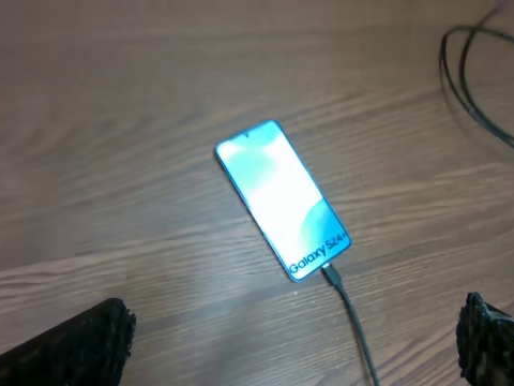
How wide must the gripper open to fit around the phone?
7.4 centimeters
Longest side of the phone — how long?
15.8 centimeters
